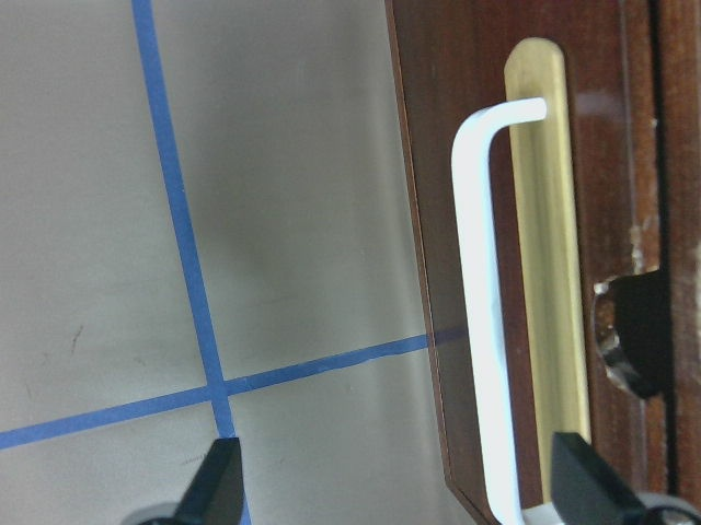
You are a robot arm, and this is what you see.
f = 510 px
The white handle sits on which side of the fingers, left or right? Right.
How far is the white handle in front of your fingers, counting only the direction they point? 17 millimeters.
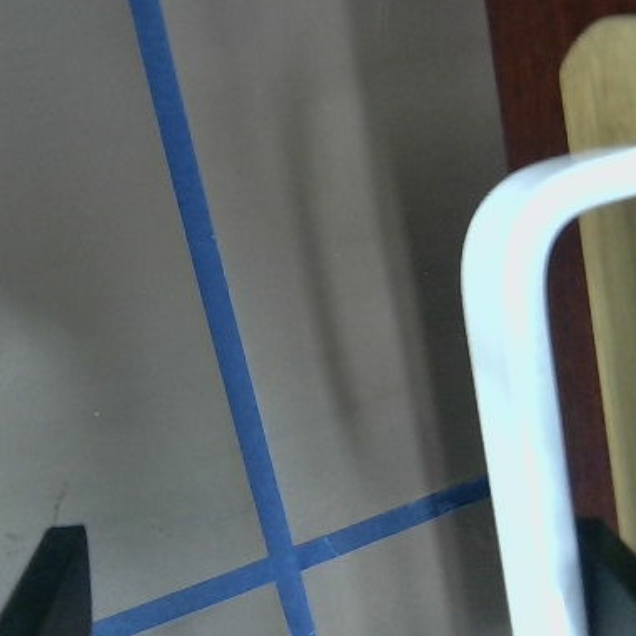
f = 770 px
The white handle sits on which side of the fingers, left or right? Right.
